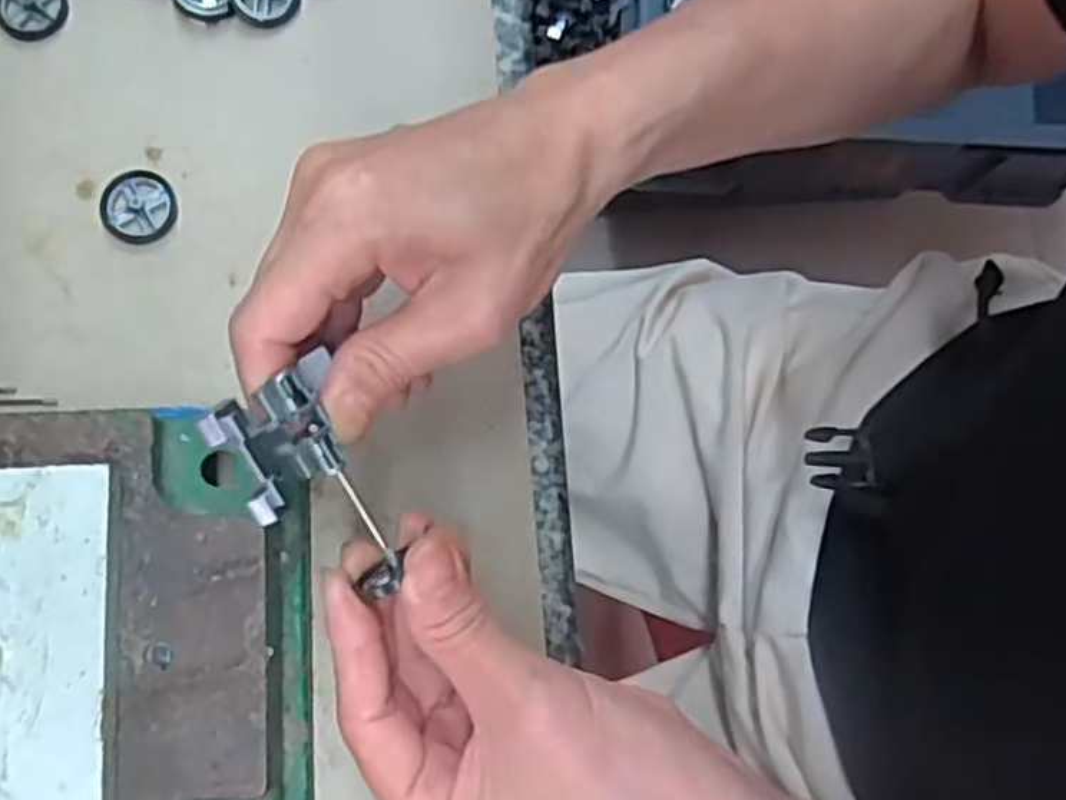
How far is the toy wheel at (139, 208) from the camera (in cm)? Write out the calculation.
Edge pixels: (98, 208), (178, 208)
Actual span ≈ 3.0 cm
Apparent span = 178 - 98 = 80 px
Focal length ≈ 910 px
Distance from the camera = focal length · actual span / apparent span = 910 · 3.0 / 80 = 34.1 cm
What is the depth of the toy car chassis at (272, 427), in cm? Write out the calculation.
Edge pixels: (201, 435), (332, 360)
Actual span ≈ 4.0 cm
Apparent span = √((332 - 201)² + (435 - 360)²) = 151 px
Distance from the camera = focal length · actual span / apparent span = 910 · 4.0 / 151 = 24.1 cm
